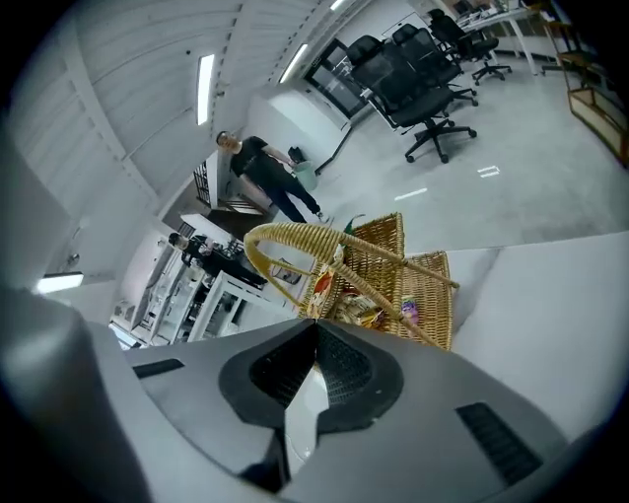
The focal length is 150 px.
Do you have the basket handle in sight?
Yes.

